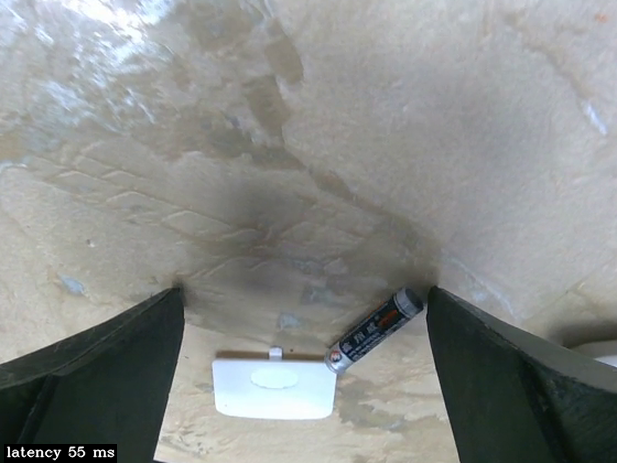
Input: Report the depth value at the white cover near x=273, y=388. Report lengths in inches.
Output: 7.0 inches.
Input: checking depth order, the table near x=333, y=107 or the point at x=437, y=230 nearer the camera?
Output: The table near x=333, y=107.
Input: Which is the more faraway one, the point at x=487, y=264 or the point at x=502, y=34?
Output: The point at x=487, y=264.
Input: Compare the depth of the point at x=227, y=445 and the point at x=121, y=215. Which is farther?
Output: The point at x=227, y=445.
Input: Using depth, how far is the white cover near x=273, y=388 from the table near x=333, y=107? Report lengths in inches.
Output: 4.7 inches.
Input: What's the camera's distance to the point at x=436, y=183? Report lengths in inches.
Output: 4.9 inches.
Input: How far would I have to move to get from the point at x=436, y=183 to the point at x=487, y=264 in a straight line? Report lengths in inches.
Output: 1.4 inches.
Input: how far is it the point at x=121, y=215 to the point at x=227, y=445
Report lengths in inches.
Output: 5.3 inches.
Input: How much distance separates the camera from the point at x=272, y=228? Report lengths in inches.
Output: 5.3 inches.
